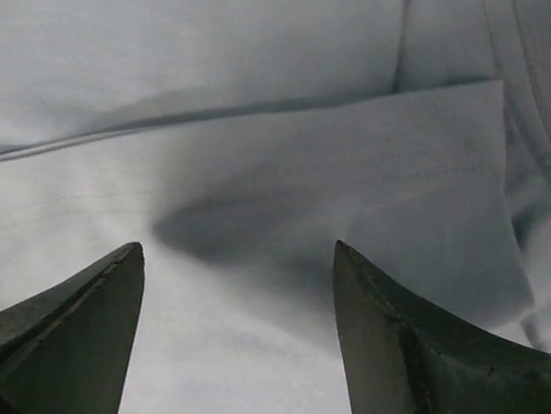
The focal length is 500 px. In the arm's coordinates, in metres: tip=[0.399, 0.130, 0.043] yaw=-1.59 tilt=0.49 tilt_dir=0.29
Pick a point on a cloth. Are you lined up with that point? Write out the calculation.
Cloth: at (234, 81)
Going straight down, the gripper lands at: (251, 217)
Offset right in the image ≈ -0.005 m
Offset up in the image ≈ 0.047 m
Image right, in the arm's axes = (cos(yaw), sin(yaw)) = (cos(-1.59), sin(-1.59)) = (-0.019, -1.000)
Image up, in the arm's axes = (-sin(yaw), cos(yaw)) = (1.000, -0.019)
Move = offset right × image right + offset up × image up = -0.005 × (-0.019, -1.000) + 0.047 × (1.000, -0.019) = (0.047, 0.004) m
Goal = tip + move = (0.399, 0.130) + (0.047, 0.004) = (0.446, 0.134) m
Distance to move = √(0.047² + 0.004²) = 0.047 m
Lined up (within 0.02 m)? 0.047 ≥ 0.02, so no
